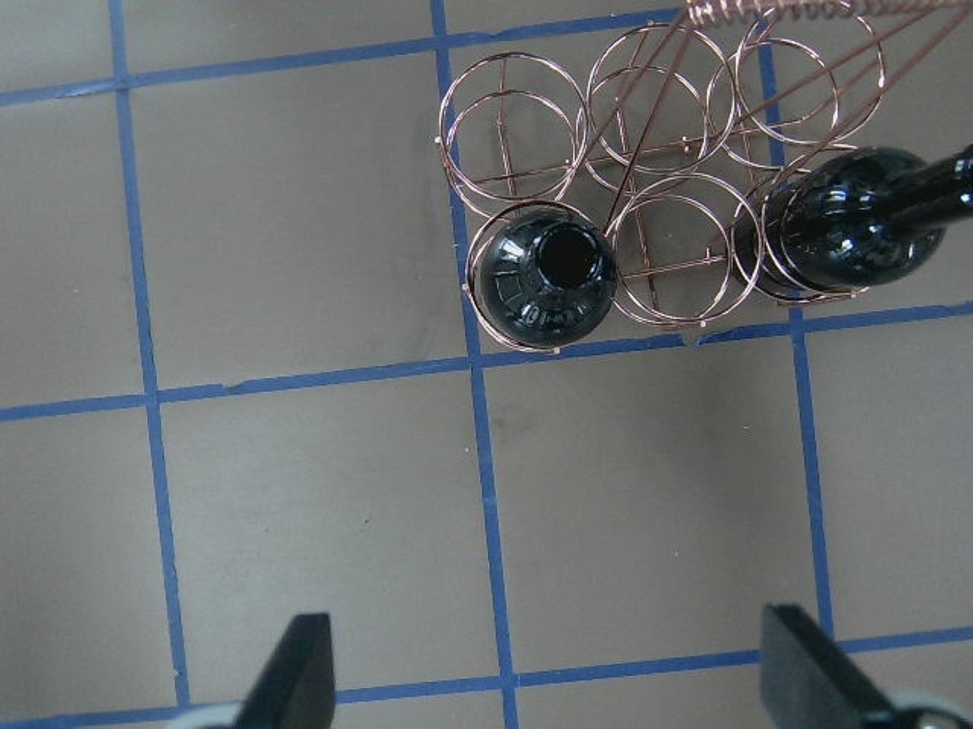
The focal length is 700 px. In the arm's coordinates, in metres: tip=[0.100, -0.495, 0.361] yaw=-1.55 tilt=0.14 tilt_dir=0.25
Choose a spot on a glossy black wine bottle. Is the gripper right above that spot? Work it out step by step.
Glossy black wine bottle: pixel (856, 224)
Where the gripper would land: (525, 466)
Gap right in the picture: about 0.165 m
Gap up in the picture: about 0.134 m
Picture right, in the arm's axes = (cos(yaw), sin(yaw)) = (cos(-1.55), sin(-1.55)) = (0.021, -1.000)
Picture up, in the arm's axes = (-sin(yaw), cos(yaw)) = (1.000, 0.021)
Move = gap right * picture right + gap up * picture up = 0.165 * (0.021, -1.000) + 0.134 * (1.000, 0.021) = (0.137, -0.162) m
Target = tip + move = (0.100, -0.495) + (0.137, -0.162) = (0.237, -0.657) m
Length of the move = sqrt(0.137^2 + (-0.162)^2) = 0.212 m
Lined up (within 0.02 m)? 0.212 >= 0.02, so no
